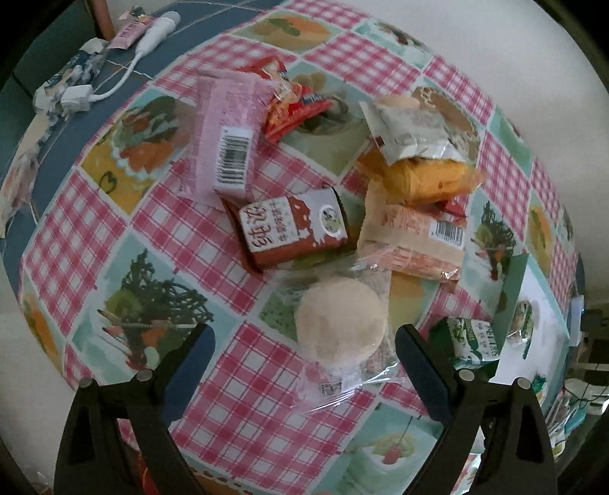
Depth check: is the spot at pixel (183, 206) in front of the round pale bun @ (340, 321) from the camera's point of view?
nope

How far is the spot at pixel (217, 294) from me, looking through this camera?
15.6 cm.

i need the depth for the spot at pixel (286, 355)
Maybe 15.8 cm.

